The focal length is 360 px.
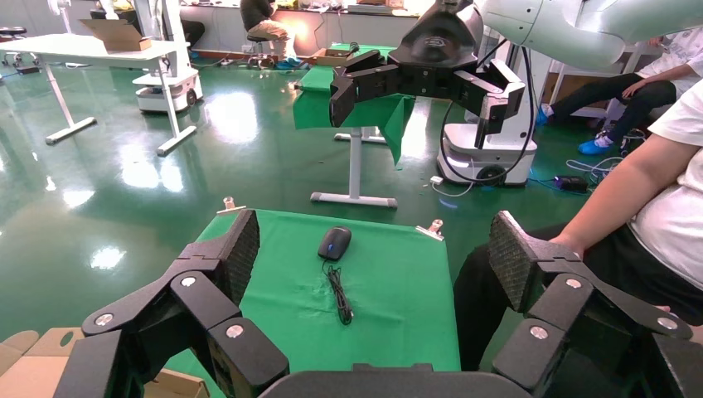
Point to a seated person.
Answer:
(655, 208)

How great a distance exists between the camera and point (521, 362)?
7.6 cm

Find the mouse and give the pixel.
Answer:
(335, 243)
